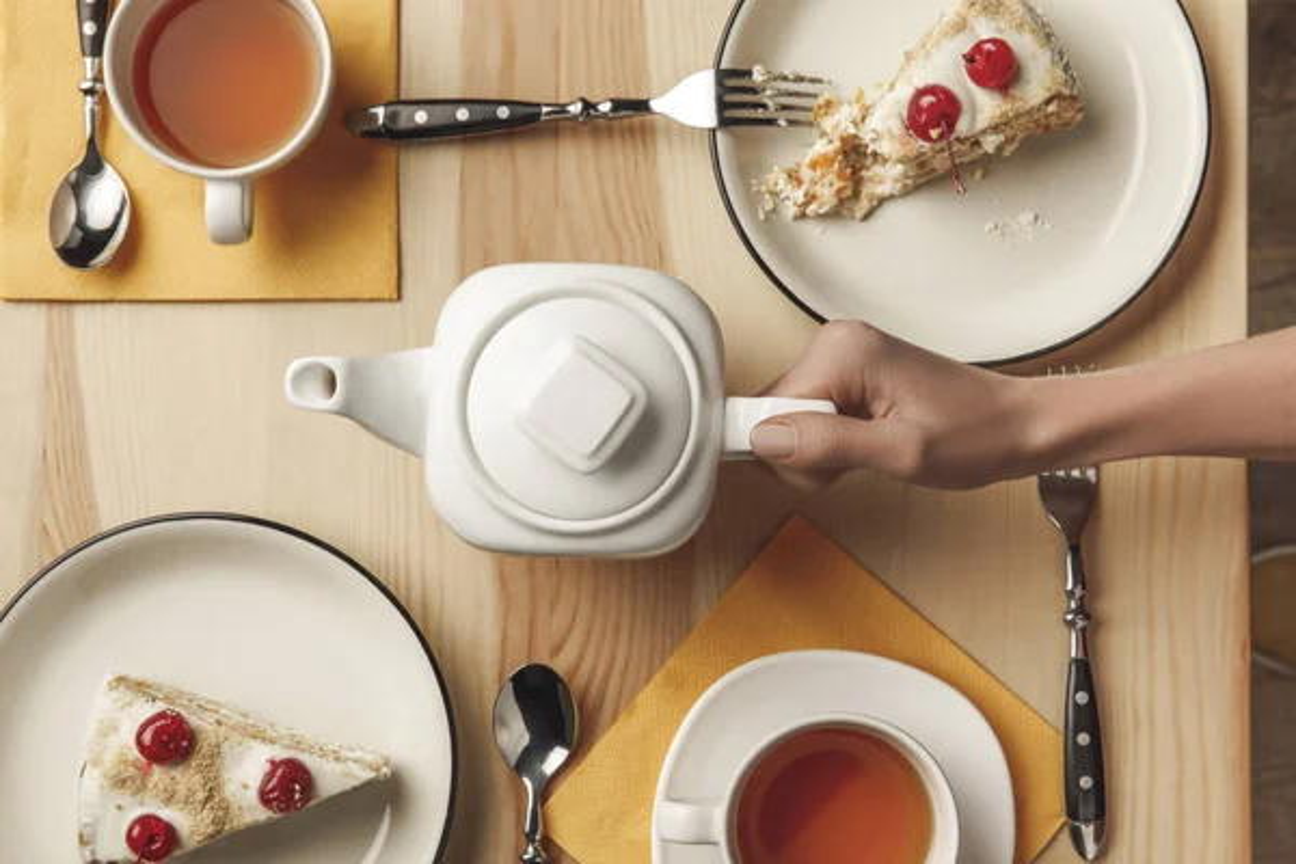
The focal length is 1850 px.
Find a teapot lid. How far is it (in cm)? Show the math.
Position in the image: (582, 407)
Edge pixels: (541, 521), (623, 290)
Span in the image = √((623 - 541)² + (521 - 290)²) = 245 px
Physical span ≈ 9.2 cm
Depth = focal length · physical span / span in the image = 1850 · 9.2 / 245 = 69.5 cm
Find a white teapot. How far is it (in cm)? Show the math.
Position in the image: (558, 407)
Edge pixels: (286, 389), (834, 411)
Span in the image = √((834 - 286)² + (411 - 389)²) = 548 px
Physical span ≈ 20.8 cm
Depth = focal length · physical span / span in the image = 1850 · 20.8 / 548 = 70.2 cm
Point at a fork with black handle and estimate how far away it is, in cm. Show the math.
Position in the image: (679, 106)
Edge pixels: (346, 124), (821, 93)
Span in the image = √((821 - 346)² + (124 - 93)²) = 476 px
Physical span ≈ 21.3 cm
Depth = focal length · physical span / span in the image = 1850 · 21.3 / 476 = 82.8 cm
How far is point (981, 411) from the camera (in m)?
0.771
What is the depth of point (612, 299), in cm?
71.1
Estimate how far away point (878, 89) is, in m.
0.846
